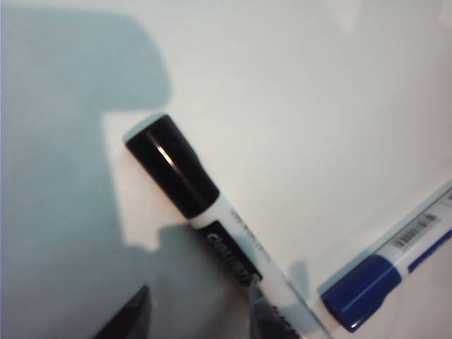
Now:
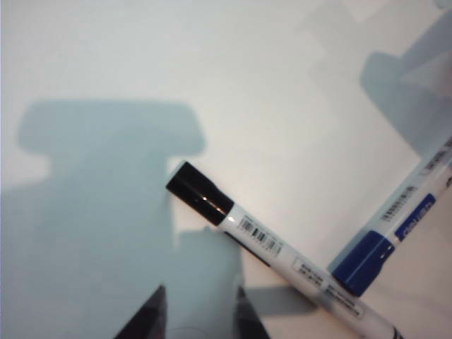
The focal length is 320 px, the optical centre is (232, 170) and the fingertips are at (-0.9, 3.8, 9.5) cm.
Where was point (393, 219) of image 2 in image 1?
[407, 248]
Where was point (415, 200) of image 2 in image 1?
[436, 233]
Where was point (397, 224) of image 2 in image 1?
[412, 254]
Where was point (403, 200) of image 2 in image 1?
[423, 230]
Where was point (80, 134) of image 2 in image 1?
out of view
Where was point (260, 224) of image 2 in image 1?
[245, 225]
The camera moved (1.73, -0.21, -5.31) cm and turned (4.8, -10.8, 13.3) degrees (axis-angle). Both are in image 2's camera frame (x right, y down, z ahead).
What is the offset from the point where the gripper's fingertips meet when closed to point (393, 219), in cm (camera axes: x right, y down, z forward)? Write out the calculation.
Same point in image 1: (407, 248)
Lens distortion: small
With the camera's turn undone = (407, 248) rotated by (-4.8, 10.8, -13.3) degrees = (520, 233)
Parallax in x = 520 - 393 = 127 px
Pixels from centre = 520 - 232 = 288 px
Depth = (focal length × move right - pixels from centre × move ahead) / parallax = (320 × 1.73 - 288 × (-5.31)) / 127 = (553.6 - (-1529.28)) / 127 = 2082.88 / 127 = 16.4 cm
Right of the camera = (x - centre x) × depth / focal length = (393 - 232) × 16.4 / 320 = 8.3 cm
Down from the camera = (y - centre y) × depth / focal length = (219 - 170) × 16.4 / 320 = 2.5 cm
From the fingertips = (right, down, depth) - fingertips = (8.3, 2.5, 16.4) - (-0.9, 3.8, 9.5) = (9.2, -1.3, 6.9) cm
Is that point where the fingertips would close? no
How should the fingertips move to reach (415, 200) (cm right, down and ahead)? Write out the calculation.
Same point in image 1: (436, 233)
Lens distortion: small
With the camera's turn undone = (436, 233) rotated by (-4.8, 10.8, -13.3) degrees = (553, 208)
Parallax in x = 553 - 415 = 138 px
Pixels from centre = 553 - 232 = 321 px
Depth = (focal length × move right - pixels from centre × move ahead) / parallax = (320 × 1.73 - 321 × (-5.31)) / 138 = (553.6 - (-1704.51)) / 138 = 2258.11 / 138 = 16.4 cm
Right of the camera = (x - centre x) × depth / focal length = (415 - 232) × 16.4 / 320 = 9.4 cm
Down from the camera = (y - centre y) × depth / focal length = (200 - 170) × 16.4 / 320 = 1.5 cm
From the fingertips = (right, down, depth) - fingertips = (9.4, 1.5, 16.4) - (-0.9, 3.8, 9.5) = (10.3, -2.3, 6.9) cm
Is that point where the fingertips would close? no
